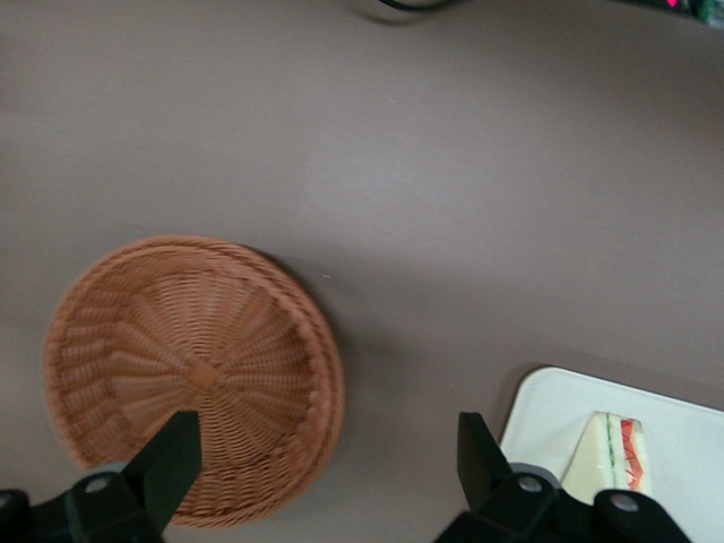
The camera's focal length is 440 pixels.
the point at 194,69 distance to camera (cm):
42.8
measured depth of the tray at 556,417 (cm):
45.6
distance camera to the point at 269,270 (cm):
39.1
